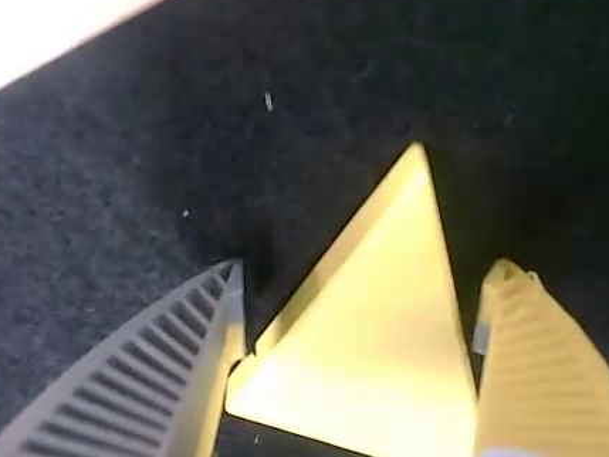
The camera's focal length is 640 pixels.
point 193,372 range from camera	98 mm
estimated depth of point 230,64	102 mm
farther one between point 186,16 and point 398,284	Point 398,284
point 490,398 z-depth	93 mm
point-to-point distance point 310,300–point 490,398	41 mm
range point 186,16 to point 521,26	52 mm
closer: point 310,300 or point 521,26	Point 521,26
